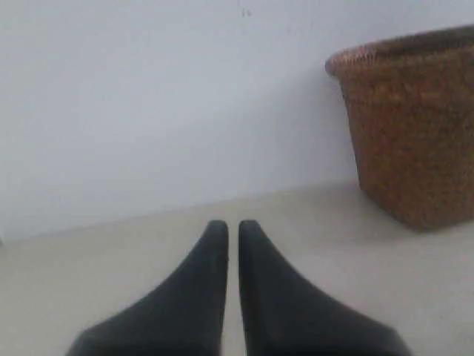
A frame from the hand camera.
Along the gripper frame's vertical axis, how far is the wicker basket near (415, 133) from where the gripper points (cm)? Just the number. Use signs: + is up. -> -5.8
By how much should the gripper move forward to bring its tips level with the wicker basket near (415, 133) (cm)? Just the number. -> 34.4
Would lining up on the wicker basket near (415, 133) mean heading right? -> yes
